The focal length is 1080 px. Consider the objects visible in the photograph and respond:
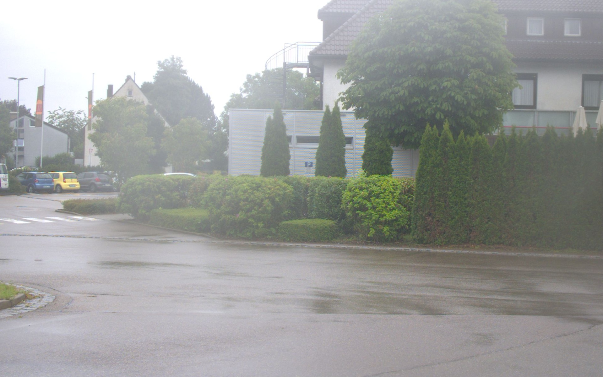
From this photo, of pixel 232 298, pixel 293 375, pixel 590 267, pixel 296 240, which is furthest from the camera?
pixel 296 240

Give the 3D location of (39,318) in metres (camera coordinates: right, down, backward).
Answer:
(-2.71, 1.39, -11.22)

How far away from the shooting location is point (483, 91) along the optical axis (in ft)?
101

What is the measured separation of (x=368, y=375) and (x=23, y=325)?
3.88 metres

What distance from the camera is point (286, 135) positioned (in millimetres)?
39739

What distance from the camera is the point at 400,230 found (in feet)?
89.8

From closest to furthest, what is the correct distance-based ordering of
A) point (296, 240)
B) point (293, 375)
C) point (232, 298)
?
point (293, 375) < point (232, 298) < point (296, 240)

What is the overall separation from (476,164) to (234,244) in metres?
6.41

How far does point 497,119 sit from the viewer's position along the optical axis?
106ft

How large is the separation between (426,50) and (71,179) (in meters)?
47.3

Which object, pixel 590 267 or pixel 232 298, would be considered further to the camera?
pixel 590 267

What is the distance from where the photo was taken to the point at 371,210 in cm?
2797

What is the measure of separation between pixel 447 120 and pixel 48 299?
19.0 m

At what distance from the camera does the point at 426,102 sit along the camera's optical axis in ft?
101

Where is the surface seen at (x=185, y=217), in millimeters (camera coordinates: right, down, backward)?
(-3352, 967, -31510)

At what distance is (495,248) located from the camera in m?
26.5

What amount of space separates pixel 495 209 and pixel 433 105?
5.18 metres

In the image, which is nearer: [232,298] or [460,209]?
[232,298]

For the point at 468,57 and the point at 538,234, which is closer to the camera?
the point at 538,234

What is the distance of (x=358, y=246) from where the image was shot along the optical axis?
26.5 metres

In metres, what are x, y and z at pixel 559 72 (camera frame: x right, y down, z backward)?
(11.43, -4.89, -47.32)

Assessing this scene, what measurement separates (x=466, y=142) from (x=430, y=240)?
258 cm

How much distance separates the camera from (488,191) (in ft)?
87.1
